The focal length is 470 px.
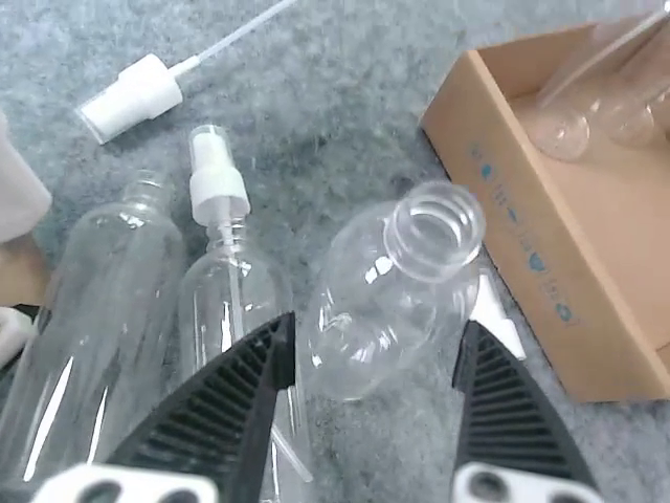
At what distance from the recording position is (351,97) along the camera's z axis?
0.25 metres

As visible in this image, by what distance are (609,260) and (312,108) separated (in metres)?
0.17

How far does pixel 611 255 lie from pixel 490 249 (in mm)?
69

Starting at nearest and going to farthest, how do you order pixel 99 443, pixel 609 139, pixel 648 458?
1. pixel 99 443
2. pixel 648 458
3. pixel 609 139

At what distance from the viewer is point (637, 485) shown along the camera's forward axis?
20.5cm

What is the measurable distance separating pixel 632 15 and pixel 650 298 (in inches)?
5.32

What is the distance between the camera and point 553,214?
0.18m

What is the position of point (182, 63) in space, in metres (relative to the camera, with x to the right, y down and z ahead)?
(-0.077, -0.090, 0.225)

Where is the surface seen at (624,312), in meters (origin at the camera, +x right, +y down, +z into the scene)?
(0.099, 0.021, 0.169)

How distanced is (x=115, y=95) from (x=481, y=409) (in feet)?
0.63

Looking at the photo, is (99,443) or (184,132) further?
(184,132)

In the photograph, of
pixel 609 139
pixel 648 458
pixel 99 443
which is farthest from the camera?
pixel 609 139

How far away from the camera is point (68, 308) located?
0.16m

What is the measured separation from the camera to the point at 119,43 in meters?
0.23

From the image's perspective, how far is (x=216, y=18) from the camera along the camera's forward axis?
0.25 meters

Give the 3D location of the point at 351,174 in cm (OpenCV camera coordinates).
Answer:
(0.3, -3.8, 23.0)

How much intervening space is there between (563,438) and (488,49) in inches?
6.91

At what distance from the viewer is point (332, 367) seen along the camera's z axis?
19.5 centimetres

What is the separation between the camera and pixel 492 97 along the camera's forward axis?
0.637 feet

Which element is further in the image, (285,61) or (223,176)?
(285,61)

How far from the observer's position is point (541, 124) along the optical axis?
10.35 inches

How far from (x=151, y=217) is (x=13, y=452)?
3.35 inches
